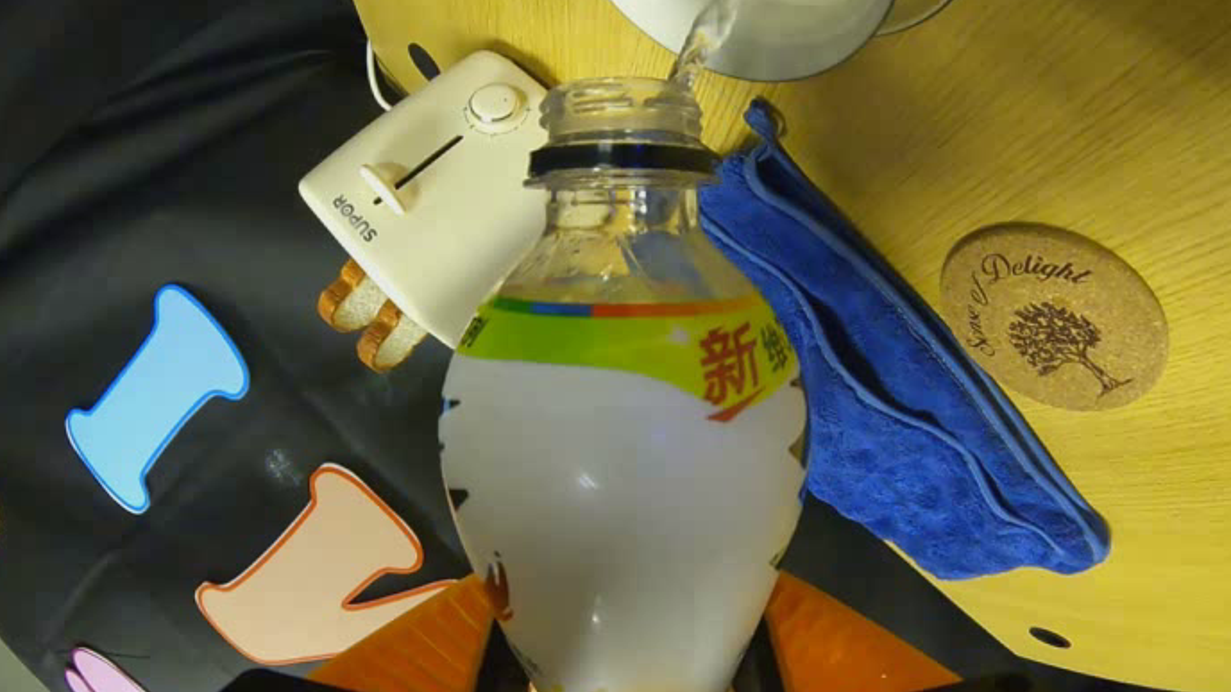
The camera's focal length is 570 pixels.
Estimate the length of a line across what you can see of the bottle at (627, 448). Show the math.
Physical size ≈ 6.2 cm
Edges: (442, 443), (803, 453)
Size in the image = √((803 − 442)² + (453 − 443)²) = 361 px
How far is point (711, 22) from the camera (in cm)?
15.0
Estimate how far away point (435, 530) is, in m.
0.585
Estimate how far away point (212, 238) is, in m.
0.593
